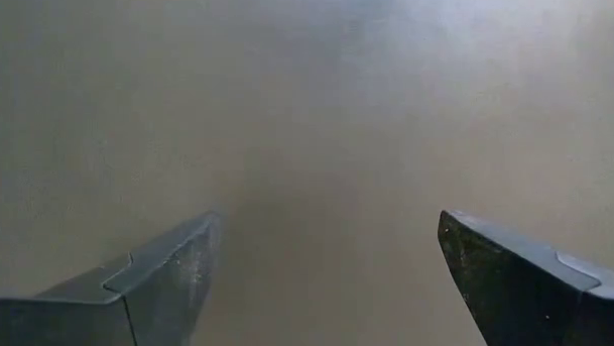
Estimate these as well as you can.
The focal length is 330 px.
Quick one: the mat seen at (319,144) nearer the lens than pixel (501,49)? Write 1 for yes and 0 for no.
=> 1
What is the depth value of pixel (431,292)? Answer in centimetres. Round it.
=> 20
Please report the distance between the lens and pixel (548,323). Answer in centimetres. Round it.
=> 7
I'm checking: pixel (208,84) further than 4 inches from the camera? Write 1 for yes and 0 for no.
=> 1
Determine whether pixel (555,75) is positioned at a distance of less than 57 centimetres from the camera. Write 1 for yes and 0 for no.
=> 1
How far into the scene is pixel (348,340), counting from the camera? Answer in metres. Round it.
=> 0.18
